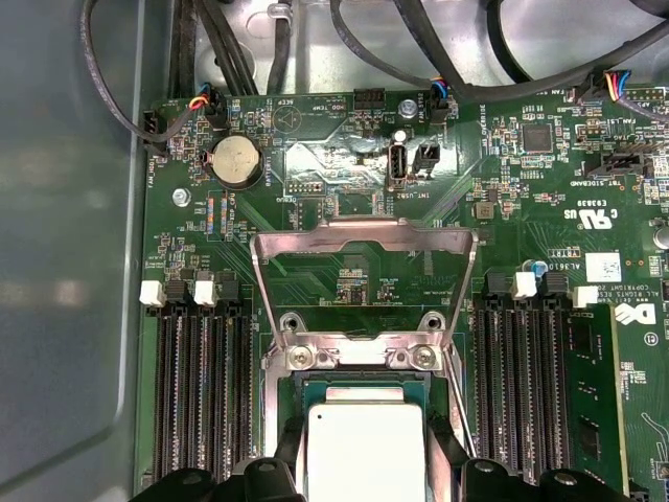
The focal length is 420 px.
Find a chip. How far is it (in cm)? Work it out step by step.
Pixel: (537, 136)
Endpoints: (536, 123), (538, 153)
Apparent span = √((538 - 536)² + (153 - 123)²) = 30 px
Actual span ≈ 1.2 cm
Depth = focal length × actual span / apparent span = 420 × 1.2 / 30 = 16.8 cm
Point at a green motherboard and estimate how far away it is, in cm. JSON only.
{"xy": [558, 180], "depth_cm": 16.4}
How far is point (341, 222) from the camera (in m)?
0.102
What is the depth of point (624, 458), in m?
0.122
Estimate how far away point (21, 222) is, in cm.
11.3
